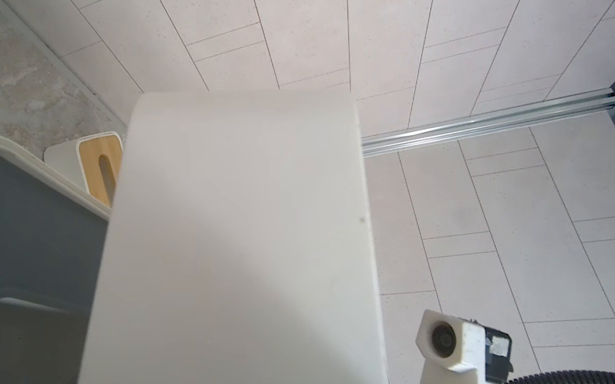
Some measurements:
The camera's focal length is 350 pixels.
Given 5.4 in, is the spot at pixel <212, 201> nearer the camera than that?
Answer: Yes.
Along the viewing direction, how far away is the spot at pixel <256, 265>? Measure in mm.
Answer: Looks like 69 mm.
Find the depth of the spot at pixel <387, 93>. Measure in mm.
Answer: The camera is 758 mm from the spot at pixel <387, 93>.
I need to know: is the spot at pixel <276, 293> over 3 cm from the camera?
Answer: Yes.
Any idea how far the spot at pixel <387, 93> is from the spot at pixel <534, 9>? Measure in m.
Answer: About 0.237 m.
